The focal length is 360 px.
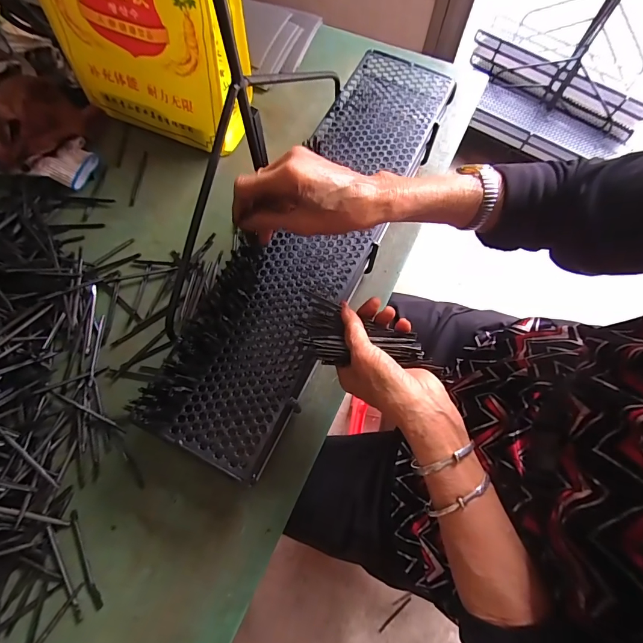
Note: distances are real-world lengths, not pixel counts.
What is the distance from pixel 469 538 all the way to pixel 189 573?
306mm

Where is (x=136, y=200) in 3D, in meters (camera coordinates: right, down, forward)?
(-0.293, -0.191, 0.562)

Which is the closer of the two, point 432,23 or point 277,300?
point 277,300

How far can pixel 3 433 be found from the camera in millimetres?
413

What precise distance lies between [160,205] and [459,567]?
597 mm

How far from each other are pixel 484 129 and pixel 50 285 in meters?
1.336

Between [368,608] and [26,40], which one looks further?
[368,608]

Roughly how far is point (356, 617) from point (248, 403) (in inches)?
32.36

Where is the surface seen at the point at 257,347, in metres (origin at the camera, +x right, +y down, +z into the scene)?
(-0.070, 0.028, 0.394)

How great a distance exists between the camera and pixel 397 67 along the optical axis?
1.730ft

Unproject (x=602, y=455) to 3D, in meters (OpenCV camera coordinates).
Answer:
(0.187, 0.089, 0.236)

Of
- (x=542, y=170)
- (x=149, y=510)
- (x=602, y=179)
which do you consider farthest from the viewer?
(x=149, y=510)

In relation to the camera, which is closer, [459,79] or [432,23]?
[459,79]

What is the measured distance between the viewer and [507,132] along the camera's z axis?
1222 millimetres

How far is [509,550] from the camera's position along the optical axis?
0.270 metres

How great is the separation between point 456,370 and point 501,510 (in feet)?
0.697

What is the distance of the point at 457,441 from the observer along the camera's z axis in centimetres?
28.4

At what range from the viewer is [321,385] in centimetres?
45.1

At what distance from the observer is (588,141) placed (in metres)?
1.161

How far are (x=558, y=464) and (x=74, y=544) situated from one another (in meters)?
0.496

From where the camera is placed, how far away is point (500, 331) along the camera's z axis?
490 mm

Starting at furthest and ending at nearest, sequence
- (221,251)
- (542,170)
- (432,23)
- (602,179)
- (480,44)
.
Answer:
(480,44) → (432,23) → (221,251) → (542,170) → (602,179)

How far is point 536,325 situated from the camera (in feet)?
1.523
